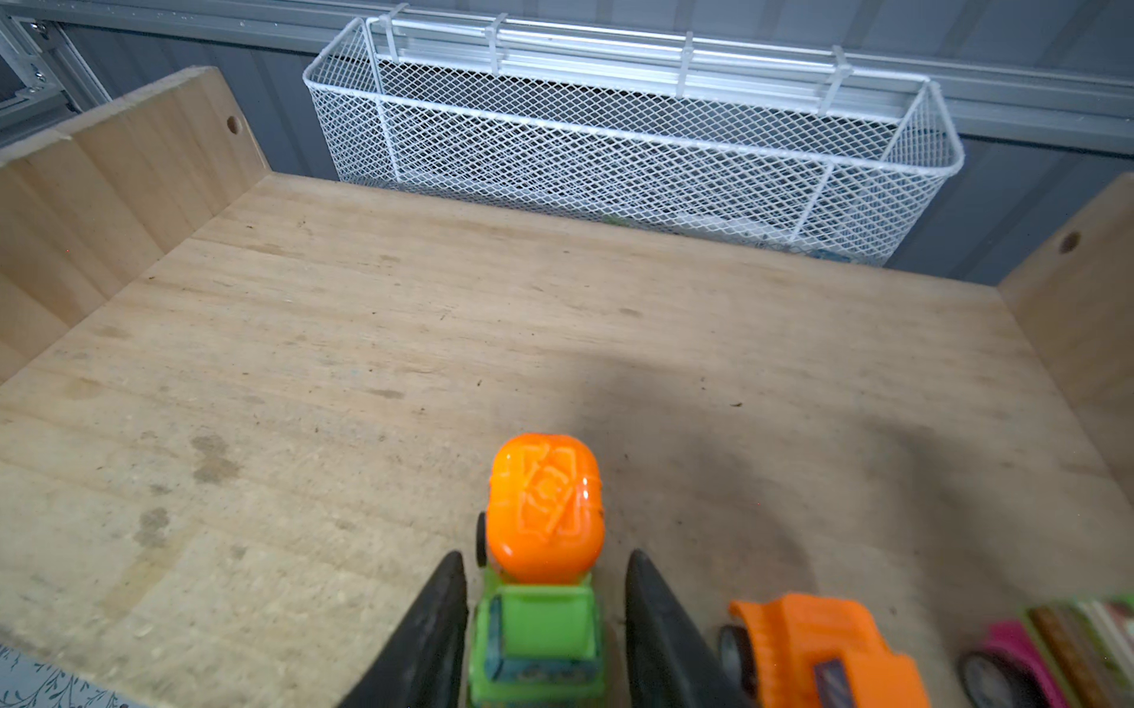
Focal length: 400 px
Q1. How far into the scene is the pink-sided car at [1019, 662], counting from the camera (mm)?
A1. 85 millimeters

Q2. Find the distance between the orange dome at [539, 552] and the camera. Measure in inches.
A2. 3.1 inches

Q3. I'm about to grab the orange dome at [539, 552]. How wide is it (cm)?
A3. 2.4 centimeters

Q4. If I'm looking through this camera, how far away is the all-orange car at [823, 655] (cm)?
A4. 7.6 centimeters

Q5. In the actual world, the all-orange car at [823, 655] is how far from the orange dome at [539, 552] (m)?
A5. 0.057 meters

